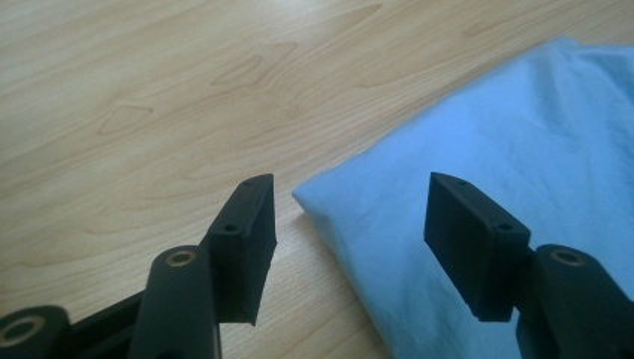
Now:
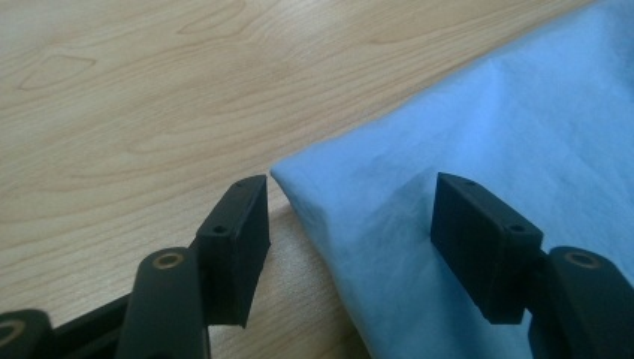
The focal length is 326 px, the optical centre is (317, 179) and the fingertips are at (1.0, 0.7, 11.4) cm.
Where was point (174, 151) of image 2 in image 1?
[217, 177]
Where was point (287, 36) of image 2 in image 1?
[295, 83]
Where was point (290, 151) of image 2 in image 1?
[304, 175]
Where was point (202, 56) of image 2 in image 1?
[232, 102]
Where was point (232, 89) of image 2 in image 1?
[256, 127]
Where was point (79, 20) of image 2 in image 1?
[136, 76]
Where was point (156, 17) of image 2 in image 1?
[194, 71]
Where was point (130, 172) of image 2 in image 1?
[187, 194]
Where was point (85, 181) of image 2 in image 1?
[155, 202]
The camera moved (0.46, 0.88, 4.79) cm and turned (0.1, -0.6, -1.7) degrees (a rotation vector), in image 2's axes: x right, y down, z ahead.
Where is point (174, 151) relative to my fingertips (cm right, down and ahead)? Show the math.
In image 1: (217, 177)
Lens distortion: small
With the camera's turn undone = (217, 177) rotated by (-0.1, 0.6, 1.7) degrees = (221, 175)
Disparity in x = 221 − 174 = 47 px
Pixels from centre = 221 − 317 = -96 px
Depth = (focal length × move right − pixels from centre × move ahead) ÷ disparity = (326 × 0.46 − (-96) × 4.79) ÷ 47 = (149.96 − (-459.84)) ÷ 47 = 609.8 ÷ 47 = 13.0 cm
Right of the camera = (x − centre x) × depth ÷ focal length = (174 − 317) × 13.0 ÷ 326 = -5.7 cm
Down from the camera = (y − centre y) × depth ÷ focal length = (151 − 179) × 13.0 ÷ 326 = -1.1 cm
From the fingertips = (right, down, depth) − fingertips = (-5.7, -1.1, 13.0) − (1.0, 0.7, 11.4) = (-6.7, -1.8, 1.6) cm
Between the fingers? no
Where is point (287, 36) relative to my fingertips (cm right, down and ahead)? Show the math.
In image 1: (295, 83)
Lens distortion: small
With the camera's turn undone = (295, 83) rotated by (-0.1, 0.6, 1.7) degrees = (301, 83)
Disparity in y = 83 − 36 = 47 px
Pixels from centre = 83 − 179 = -96 px
Depth = (focal length × move down − pixels from centre × move ahead) ÷ disparity = (326 × 0.88 − (-96) × 4.79) ÷ 47 = (286.88 − (-459.84)) ÷ 47 = 746.72 ÷ 47 = 15.9 cm
Right of the camera = (x − centre x) × depth ÷ focal length = (287 − 317) × 15.9 ÷ 326 = -1.5 cm
Down from the camera = (y − centre y) × depth ÷ focal length = (36 − 179) × 15.9 ÷ 326 = -7.0 cm
From the fingertips = (right, down, depth) − fingertips = (-1.5, -7.0, 15.9) − (1.0, 0.7, 11.4) = (-2.5, -7.7, 4.5) cm
Between the fingers? no
